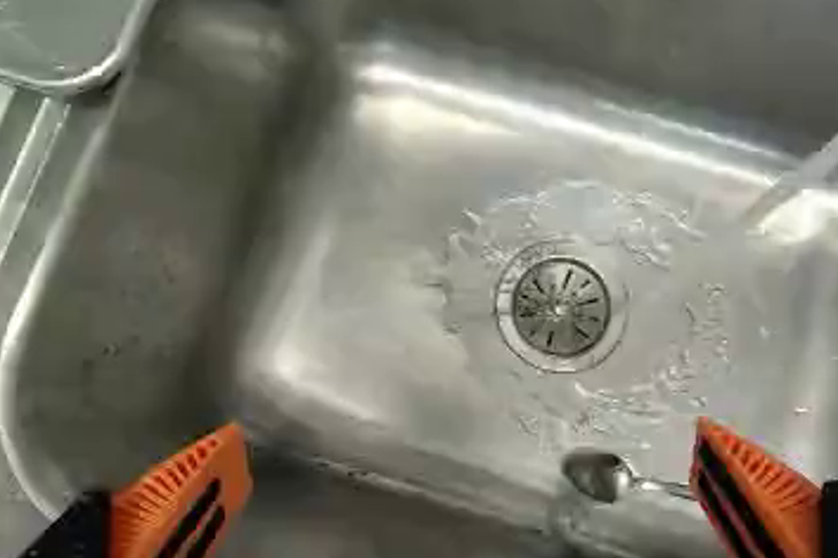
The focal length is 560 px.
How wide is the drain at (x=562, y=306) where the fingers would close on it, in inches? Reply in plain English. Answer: The drain at (x=562, y=306) measures 4.3 inches across.
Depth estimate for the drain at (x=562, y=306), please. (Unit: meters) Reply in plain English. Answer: The drain at (x=562, y=306) has a depth from the camera of 0.487 meters.
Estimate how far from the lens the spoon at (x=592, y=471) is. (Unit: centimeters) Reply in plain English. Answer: The camera is separated from the spoon at (x=592, y=471) by 46.3 centimeters.
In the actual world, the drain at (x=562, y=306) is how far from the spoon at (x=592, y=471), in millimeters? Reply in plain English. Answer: The actual distance between the drain at (x=562, y=306) and the spoon at (x=592, y=471) is close to 140 millimeters.
